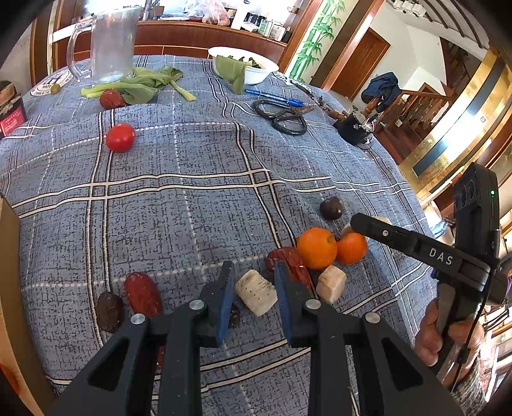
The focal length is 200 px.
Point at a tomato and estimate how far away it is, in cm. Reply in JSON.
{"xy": [120, 137], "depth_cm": 14.4}
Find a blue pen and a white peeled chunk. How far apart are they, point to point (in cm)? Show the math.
Blue pen: pixel (280, 99), depth: about 32.6 cm
White peeled chunk: pixel (256, 296), depth: about 11.5 cm
Offset in the image plane: about 27.5 cm
Depth offset = 32.6 - 11.5 = 21.1 cm
Total distance = sqrt(offset in the image plane^2 + depth offset^2) = sqrt(27.5^2 + 21.1^2) = 34.7 cm
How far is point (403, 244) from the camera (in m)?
0.12
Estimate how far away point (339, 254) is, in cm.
16.3
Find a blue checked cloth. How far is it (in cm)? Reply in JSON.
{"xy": [192, 208], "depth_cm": 15.4}
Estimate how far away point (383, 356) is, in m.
0.04
